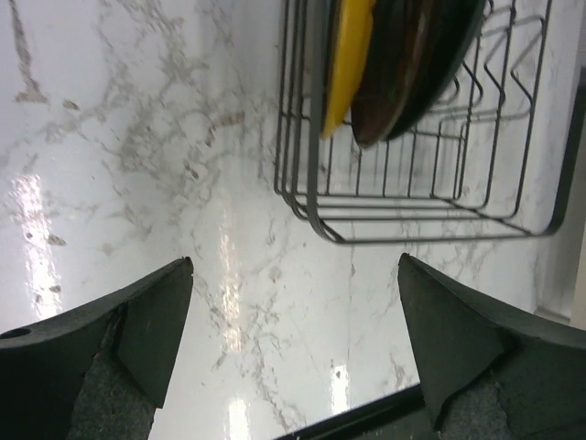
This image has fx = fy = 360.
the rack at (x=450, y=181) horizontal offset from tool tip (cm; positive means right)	+17.2
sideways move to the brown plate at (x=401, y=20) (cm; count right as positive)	+5.7
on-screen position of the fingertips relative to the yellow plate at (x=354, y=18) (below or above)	below
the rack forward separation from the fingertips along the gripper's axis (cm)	20.7
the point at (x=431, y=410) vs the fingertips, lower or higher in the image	lower
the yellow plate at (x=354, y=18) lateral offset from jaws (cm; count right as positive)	+2.8
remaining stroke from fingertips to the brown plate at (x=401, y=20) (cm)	12.4
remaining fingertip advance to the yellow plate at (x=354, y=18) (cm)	9.7
